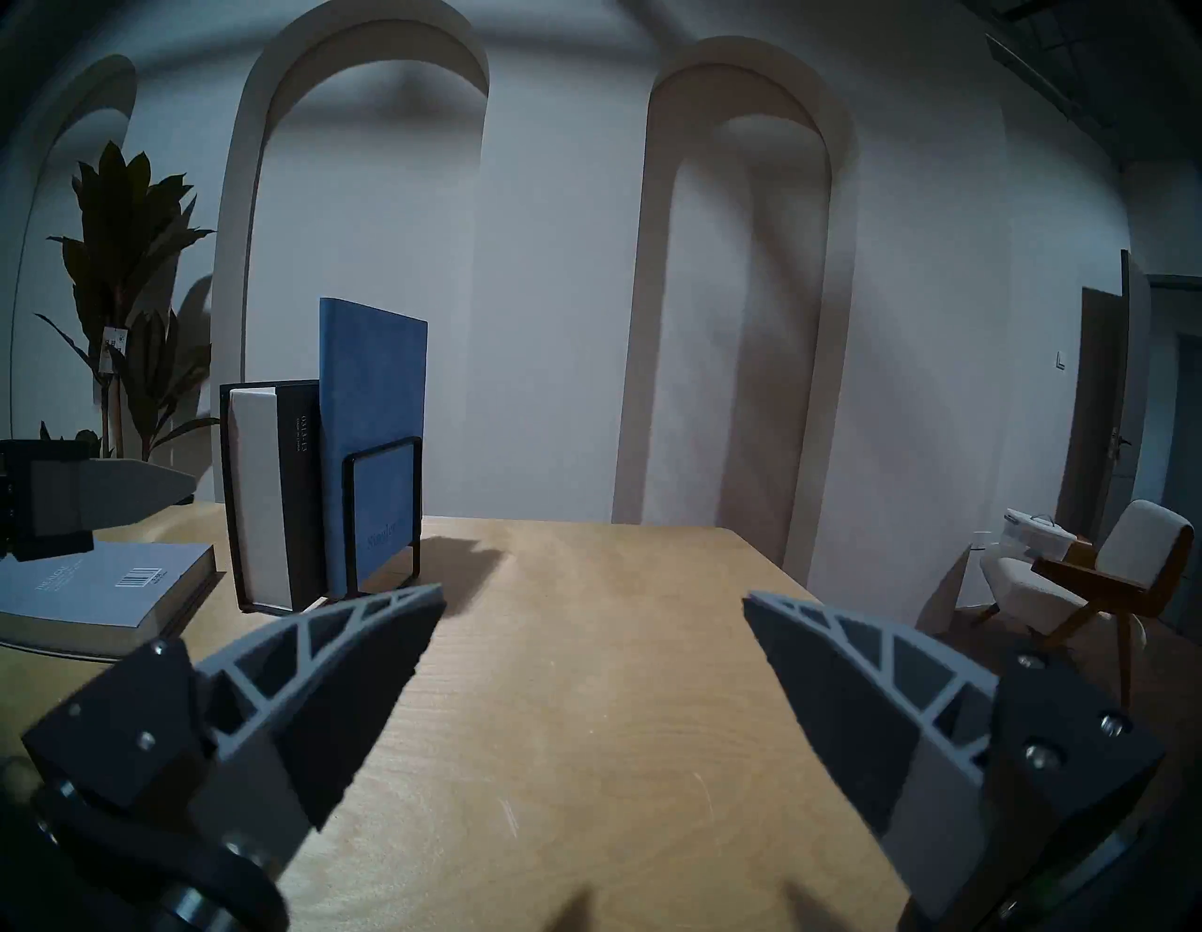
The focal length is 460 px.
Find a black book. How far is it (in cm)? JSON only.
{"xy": [269, 419], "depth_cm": 25.6}
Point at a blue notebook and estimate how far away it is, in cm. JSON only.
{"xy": [369, 347], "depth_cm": 32.2}
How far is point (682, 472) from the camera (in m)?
1.739
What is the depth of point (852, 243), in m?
1.497
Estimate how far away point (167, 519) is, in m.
0.498
